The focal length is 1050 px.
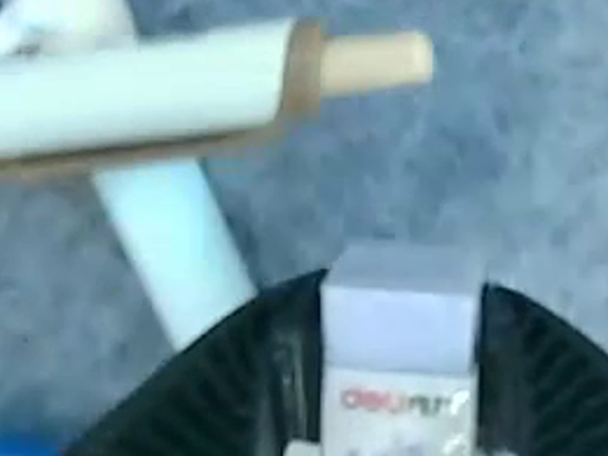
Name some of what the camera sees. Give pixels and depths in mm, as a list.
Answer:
- beige pen (15,113): 116 mm

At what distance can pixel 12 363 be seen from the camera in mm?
153

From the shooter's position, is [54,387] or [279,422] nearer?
[279,422]

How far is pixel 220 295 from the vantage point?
0.447 ft

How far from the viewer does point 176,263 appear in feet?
0.44

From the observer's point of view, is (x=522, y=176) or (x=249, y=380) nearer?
(x=249, y=380)

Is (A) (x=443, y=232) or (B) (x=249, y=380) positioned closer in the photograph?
(B) (x=249, y=380)

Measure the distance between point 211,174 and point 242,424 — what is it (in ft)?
0.13

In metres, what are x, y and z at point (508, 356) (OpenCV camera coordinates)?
(0.022, 0.014, 0.115)

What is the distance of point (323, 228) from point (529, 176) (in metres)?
0.03

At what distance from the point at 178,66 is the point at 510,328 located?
4.6cm

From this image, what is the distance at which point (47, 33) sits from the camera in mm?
119

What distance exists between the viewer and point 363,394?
11.9 cm

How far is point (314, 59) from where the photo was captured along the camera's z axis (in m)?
0.11

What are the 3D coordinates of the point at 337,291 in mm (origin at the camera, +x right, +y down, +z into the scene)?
(4, 7, 117)

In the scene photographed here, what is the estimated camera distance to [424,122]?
0.13 meters

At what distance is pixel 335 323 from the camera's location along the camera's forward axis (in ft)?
0.39
